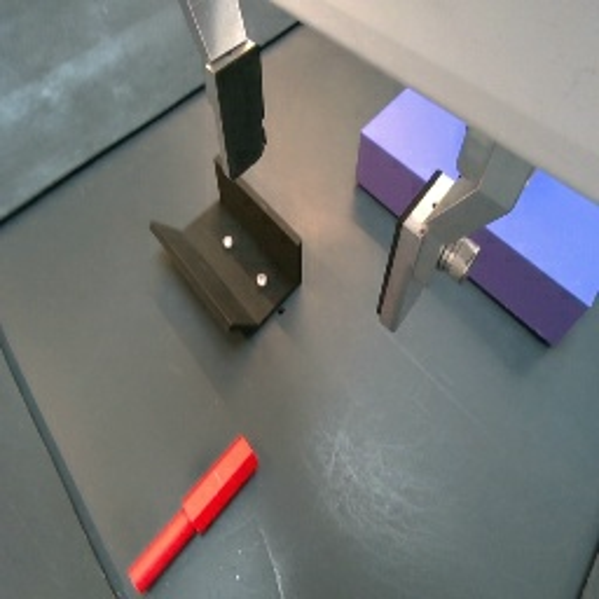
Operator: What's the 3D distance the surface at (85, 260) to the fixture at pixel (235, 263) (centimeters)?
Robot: Just about 15.6 centimeters.
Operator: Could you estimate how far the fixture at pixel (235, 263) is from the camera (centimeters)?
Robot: Maybe 36.1 centimeters.
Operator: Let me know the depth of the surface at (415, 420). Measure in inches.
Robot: That's 11.8 inches.
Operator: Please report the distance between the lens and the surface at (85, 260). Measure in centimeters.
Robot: 37.1 centimeters.
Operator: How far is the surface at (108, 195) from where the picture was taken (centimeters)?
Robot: It's about 41.1 centimeters away.
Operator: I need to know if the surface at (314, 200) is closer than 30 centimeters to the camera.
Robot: No.
